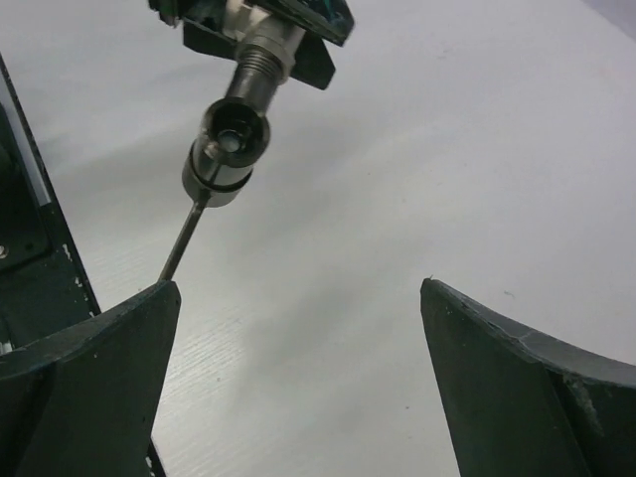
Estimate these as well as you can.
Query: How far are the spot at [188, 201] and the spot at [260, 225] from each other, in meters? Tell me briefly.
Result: Straight-line distance, the spot at [188, 201] to the spot at [260, 225]: 0.071 meters.
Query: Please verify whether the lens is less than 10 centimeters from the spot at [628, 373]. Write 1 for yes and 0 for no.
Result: 1
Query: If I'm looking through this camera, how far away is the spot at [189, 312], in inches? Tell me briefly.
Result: The distance between the lens and the spot at [189, 312] is 13.5 inches.
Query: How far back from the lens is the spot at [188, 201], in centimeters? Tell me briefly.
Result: From where the picture was taken, the spot at [188, 201] is about 39.1 centimeters away.
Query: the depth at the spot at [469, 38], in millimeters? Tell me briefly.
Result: Looking through the camera, the spot at [469, 38] is about 530 millimeters away.
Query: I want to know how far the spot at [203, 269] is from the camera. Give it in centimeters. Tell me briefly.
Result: The distance between the lens and the spot at [203, 269] is 36.1 centimeters.
